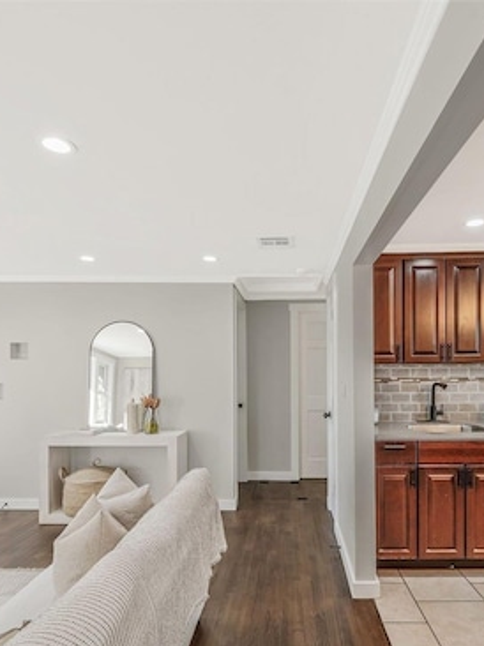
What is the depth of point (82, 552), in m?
1.637
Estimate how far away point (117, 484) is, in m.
2.303
